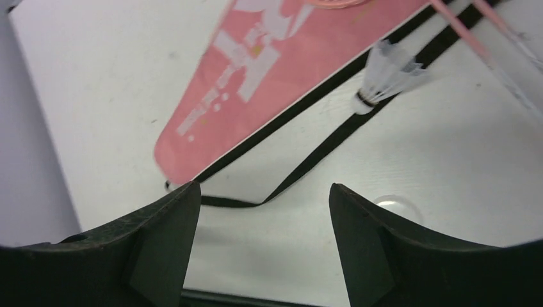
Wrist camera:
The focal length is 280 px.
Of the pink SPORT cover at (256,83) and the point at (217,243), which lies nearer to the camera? the pink SPORT cover at (256,83)
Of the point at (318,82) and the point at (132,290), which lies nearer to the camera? the point at (132,290)
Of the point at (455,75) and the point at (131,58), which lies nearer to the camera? the point at (455,75)
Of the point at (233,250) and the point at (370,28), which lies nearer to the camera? the point at (370,28)
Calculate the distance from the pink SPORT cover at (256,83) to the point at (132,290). approx. 13.2 in
